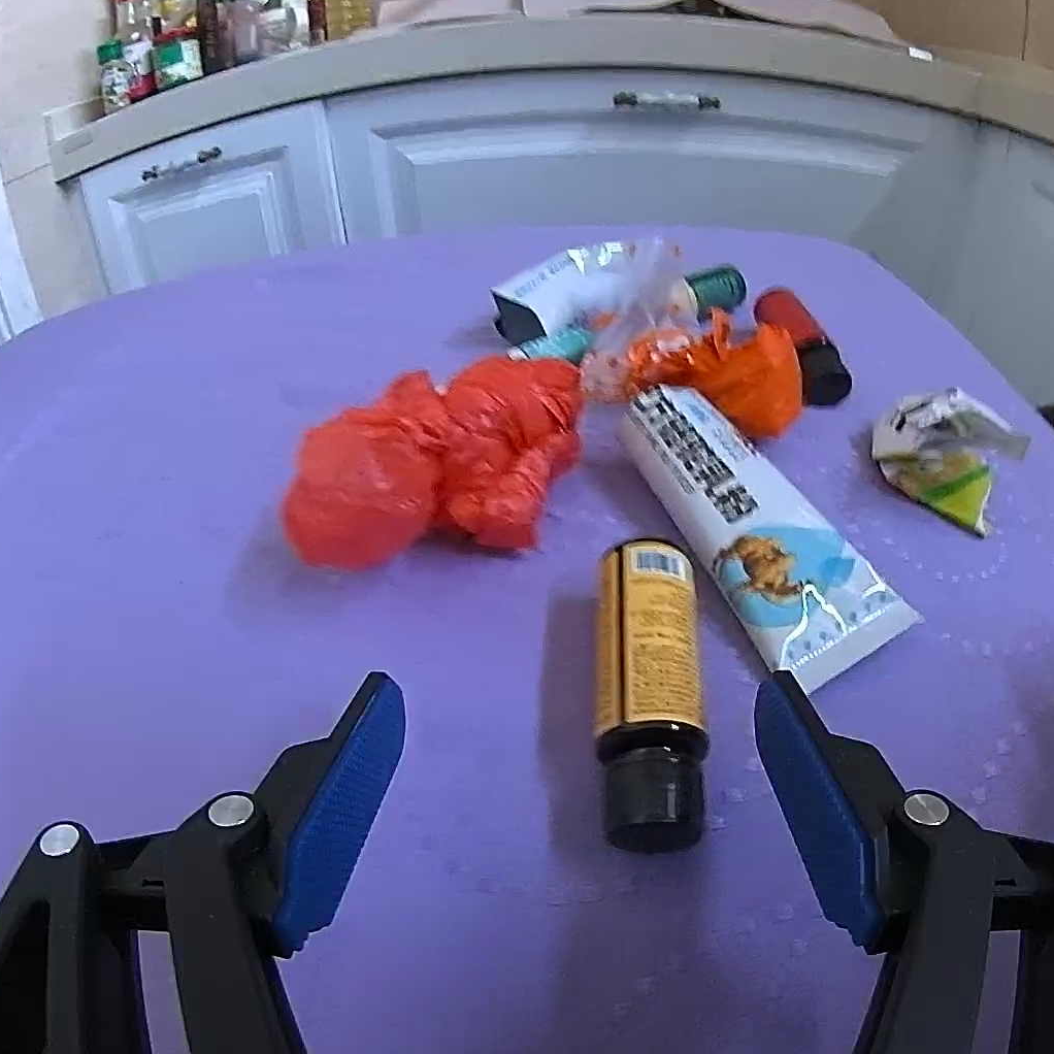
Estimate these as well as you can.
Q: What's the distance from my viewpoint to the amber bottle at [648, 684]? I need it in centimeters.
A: 12.3
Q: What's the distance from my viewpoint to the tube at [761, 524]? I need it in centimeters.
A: 16.1
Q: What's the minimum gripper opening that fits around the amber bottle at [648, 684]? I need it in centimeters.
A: 2.2
